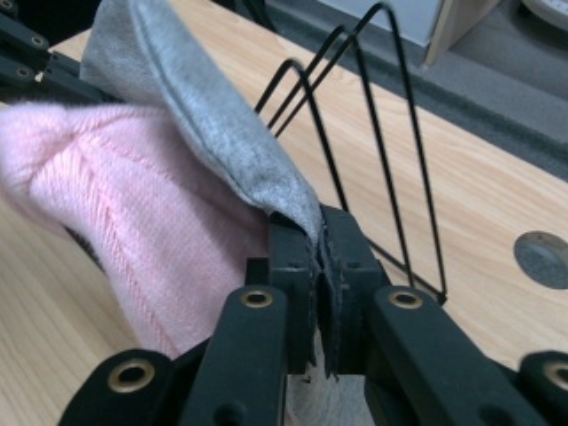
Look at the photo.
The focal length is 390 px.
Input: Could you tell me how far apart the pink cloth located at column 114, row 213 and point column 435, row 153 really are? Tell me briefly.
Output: Approximately 32.1 cm.
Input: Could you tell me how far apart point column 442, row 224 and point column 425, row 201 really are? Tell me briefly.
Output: Approximately 2.5 cm.
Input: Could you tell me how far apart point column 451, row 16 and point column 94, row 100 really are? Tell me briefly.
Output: Approximately 139.7 cm.
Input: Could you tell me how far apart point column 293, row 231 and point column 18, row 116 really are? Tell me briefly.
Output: Approximately 7.7 cm.
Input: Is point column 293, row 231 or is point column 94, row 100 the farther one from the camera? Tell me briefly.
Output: Point column 94, row 100 is more distant.
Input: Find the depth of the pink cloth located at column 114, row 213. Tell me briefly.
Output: Somewhere near 9.7 cm.
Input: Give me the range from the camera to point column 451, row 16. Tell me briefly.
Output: About 127.5 cm.
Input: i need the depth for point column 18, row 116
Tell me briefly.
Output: It's about 9.7 cm away.
